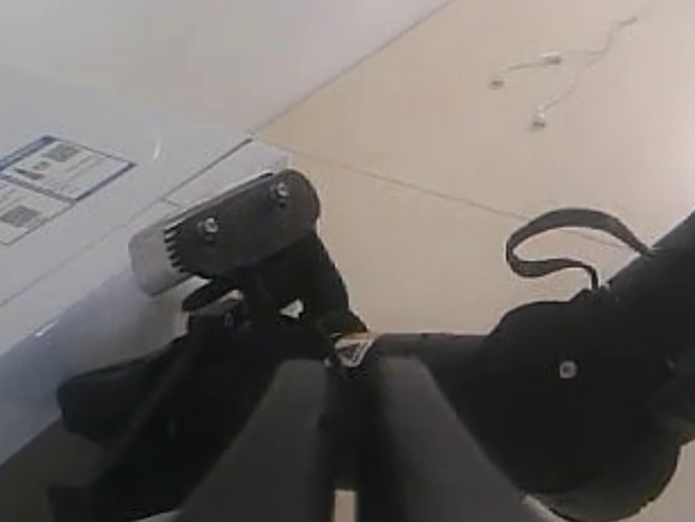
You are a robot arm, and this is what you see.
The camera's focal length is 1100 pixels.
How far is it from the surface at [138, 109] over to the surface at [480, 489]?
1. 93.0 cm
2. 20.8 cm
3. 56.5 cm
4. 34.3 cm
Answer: 3
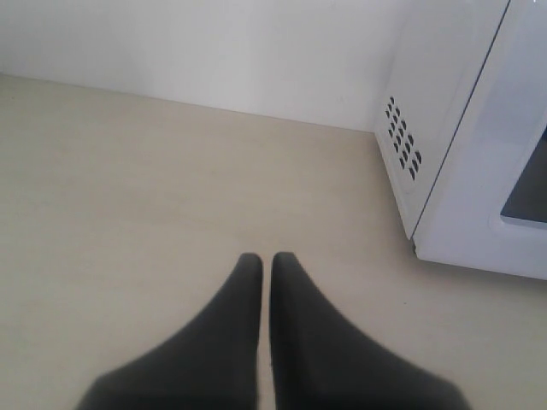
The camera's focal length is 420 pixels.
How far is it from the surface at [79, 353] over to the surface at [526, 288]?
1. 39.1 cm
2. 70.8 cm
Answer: 1
